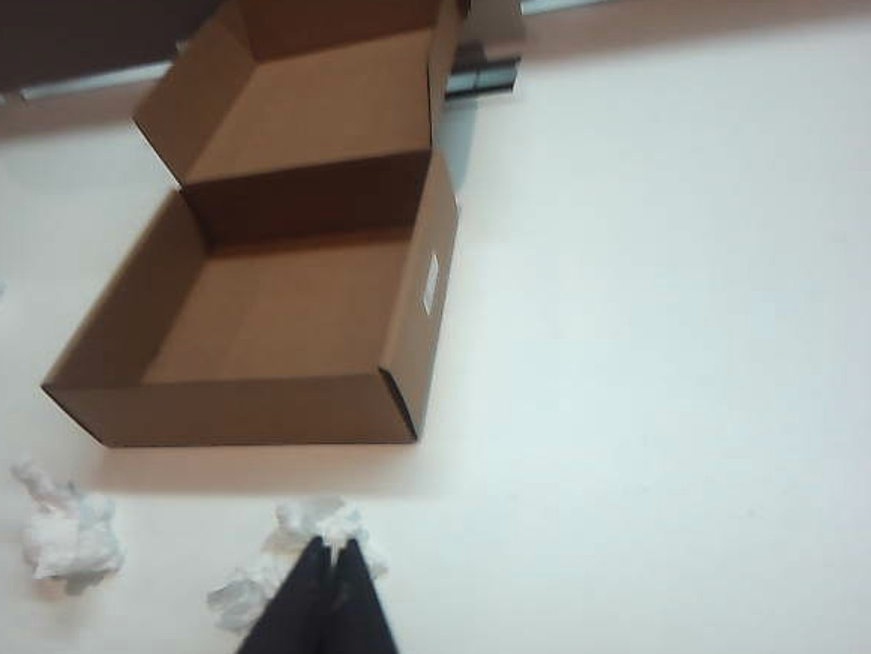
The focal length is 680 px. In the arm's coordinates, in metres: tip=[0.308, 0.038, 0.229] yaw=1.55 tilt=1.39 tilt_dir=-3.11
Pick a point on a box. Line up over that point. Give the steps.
Box: at (269, 314)
Where the gripper would land: below the picture
Offset right in the picture ≈ -0.144 m
Offset up in the picture ≈ 0.288 m
Picture right, in the arm's axes = (cos(yaw), sin(yaw)) = (cos(1.55), sin(1.55)) = (0.021, 1.000)
Picture up, in the arm's axes = (-sin(yaw), cos(yaw)) = (-1.000, 0.021)
Move = offset right × picture right + offset up × picture up = -0.144 × (0.021, 1.000) + 0.288 × (-1.000, 0.021) = (-0.291, -0.138) m
Goal = tip + move = (0.308, 0.038) + (-0.291, -0.138) = (0.017, -0.100) m
Distance to move = √((-0.291)² + (-0.138)²) = 0.322 m
Lined up before the move (within 0.02 m)? 0.322 ≥ 0.02, so no
